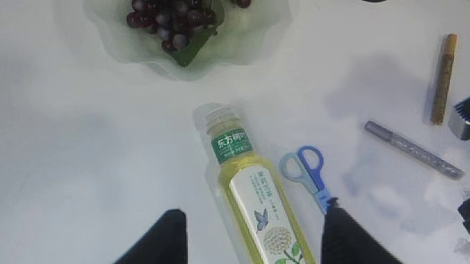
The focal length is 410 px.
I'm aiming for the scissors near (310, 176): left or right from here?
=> I'm going with right.
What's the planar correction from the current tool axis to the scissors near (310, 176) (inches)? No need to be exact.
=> Shift 3 in right and 6 in down.
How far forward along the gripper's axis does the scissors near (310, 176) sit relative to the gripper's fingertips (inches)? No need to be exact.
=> Around 13 in to go.
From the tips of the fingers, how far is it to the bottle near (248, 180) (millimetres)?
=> It measures 303 mm.
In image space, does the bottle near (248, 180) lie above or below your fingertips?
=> In the camera image, the bottle near (248, 180) is above the fingertips.
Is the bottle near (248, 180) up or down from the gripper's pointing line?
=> Shift down.
